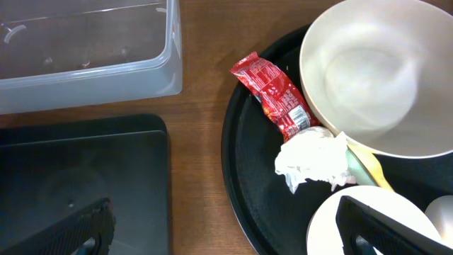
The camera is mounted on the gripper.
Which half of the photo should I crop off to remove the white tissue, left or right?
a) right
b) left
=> a)
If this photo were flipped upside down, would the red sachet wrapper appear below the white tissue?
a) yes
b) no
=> a)
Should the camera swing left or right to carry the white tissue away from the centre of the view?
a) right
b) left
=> b)
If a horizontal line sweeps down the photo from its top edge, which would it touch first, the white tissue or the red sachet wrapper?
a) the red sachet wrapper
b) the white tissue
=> a)
